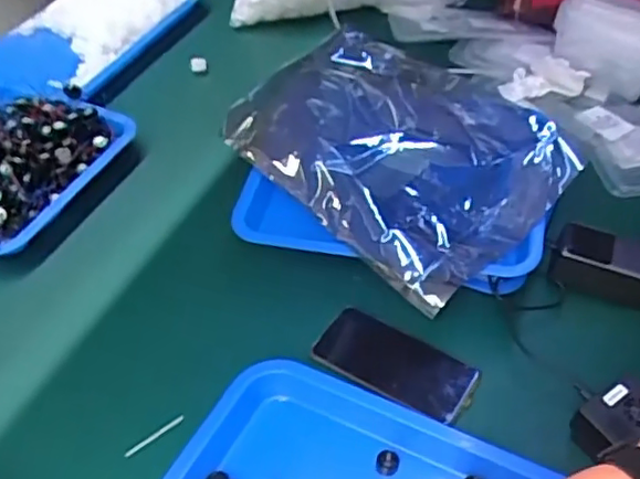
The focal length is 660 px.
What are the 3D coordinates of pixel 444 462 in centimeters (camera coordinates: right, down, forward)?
(11.4, 20.5, 58.4)

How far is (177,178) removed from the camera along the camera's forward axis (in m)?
1.02

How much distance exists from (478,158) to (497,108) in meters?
0.07

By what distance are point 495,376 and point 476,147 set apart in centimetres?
24.8

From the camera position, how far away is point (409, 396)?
0.64 metres

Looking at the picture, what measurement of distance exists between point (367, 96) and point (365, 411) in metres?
0.37

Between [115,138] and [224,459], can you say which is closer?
[224,459]

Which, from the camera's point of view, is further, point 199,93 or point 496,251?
point 199,93

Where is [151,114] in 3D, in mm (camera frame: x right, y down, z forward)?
(-225, -168, 964)

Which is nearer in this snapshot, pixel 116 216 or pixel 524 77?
pixel 524 77

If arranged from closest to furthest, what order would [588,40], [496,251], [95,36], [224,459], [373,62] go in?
[224,459] → [496,251] → [373,62] → [588,40] → [95,36]

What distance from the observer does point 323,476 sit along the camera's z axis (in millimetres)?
592

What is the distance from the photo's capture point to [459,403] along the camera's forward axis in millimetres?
633

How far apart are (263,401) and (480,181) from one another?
1.060ft

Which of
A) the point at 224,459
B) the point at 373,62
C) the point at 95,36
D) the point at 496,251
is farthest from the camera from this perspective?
the point at 95,36

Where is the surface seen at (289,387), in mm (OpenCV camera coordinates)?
(-29, 144, 640)

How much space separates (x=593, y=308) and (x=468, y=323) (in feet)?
0.49

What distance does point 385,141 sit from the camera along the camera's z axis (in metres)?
0.70

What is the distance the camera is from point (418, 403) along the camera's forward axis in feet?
2.09

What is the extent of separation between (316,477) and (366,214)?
0.27 metres

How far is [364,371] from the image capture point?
2.165 ft

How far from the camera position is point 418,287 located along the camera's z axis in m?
0.64

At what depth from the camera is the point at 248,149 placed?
30.26 inches
